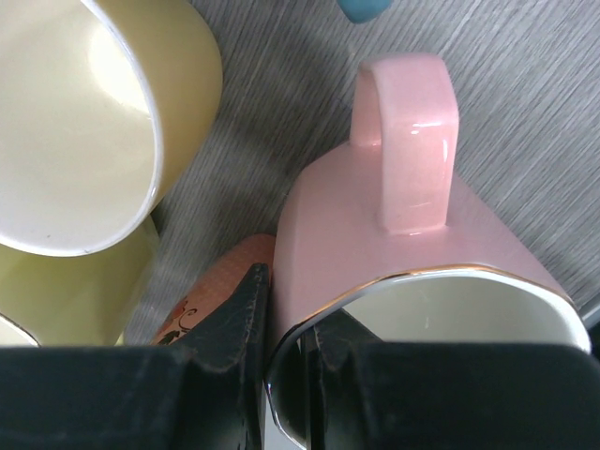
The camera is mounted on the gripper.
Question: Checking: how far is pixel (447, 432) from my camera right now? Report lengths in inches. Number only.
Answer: 1.2

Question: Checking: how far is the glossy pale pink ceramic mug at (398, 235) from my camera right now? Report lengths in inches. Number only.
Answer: 3.8

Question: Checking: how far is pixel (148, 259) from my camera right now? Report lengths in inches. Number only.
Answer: 8.2

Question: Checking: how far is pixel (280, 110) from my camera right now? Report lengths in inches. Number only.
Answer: 7.6

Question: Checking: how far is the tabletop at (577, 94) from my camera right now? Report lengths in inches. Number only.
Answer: 7.0

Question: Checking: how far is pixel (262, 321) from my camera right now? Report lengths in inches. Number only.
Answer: 3.8

